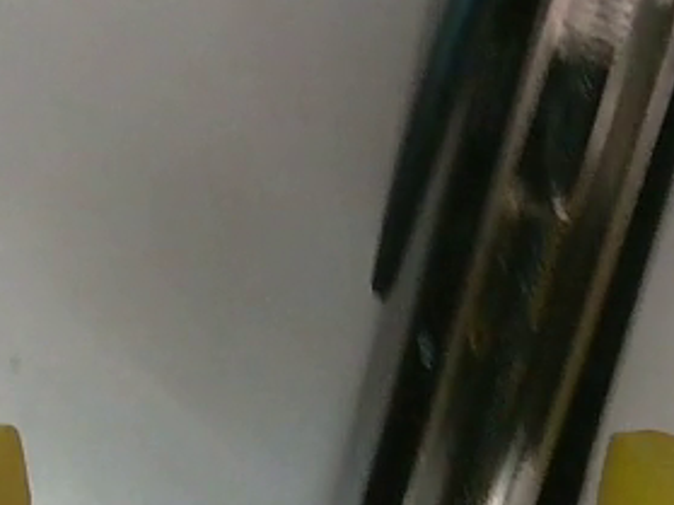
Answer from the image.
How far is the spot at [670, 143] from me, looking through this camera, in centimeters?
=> Roughly 9 cm.
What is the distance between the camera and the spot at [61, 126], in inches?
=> The depth is 5 in.
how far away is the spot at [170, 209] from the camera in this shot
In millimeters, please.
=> Somewhere near 117 mm.
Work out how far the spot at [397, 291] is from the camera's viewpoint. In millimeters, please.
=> The spot at [397, 291] sits about 117 mm away.
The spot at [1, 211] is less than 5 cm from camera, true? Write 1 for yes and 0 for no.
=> 0
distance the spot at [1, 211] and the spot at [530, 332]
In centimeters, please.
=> approx 7 cm
